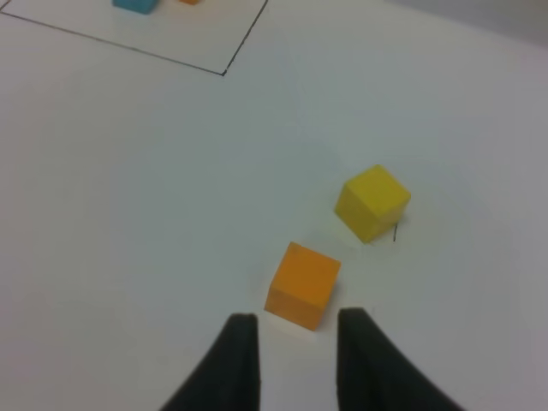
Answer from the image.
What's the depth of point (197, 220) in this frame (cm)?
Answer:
42.6
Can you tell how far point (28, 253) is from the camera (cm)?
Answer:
38.7
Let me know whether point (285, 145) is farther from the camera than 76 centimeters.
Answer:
No
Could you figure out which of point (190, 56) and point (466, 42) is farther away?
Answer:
point (466, 42)
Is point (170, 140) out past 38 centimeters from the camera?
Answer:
Yes
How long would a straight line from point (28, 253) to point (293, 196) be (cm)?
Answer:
21.3
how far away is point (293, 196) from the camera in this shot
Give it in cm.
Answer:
45.6
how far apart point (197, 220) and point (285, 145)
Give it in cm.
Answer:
12.0
